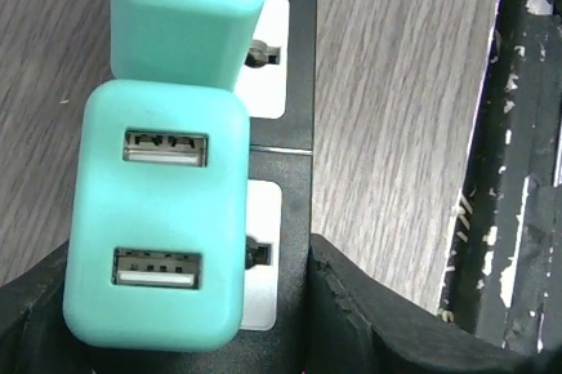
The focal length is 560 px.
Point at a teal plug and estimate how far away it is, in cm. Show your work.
Position in the image: (157, 241)
Opposite edges: (149, 349), (169, 84)
Apparent size = √((169 − 149)² + (349 − 84)²) = 266 px
Real size ≈ 3.9 cm
Distance = focal length × real size / apparent size = 560 × 3.9 / 266 = 8.2 cm
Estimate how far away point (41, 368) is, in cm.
9.4
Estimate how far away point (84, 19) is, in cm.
17.6
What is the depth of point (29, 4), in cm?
17.7
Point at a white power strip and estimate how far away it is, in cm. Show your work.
Position in the image: (263, 191)
Opposite edges: (258, 330), (266, 181)
Apparent size = √((266 − 258)² + (330 − 181)²) = 149 px
Real size ≈ 3.3 cm
Distance = focal length × real size / apparent size = 560 × 3.3 / 149 = 12.4 cm
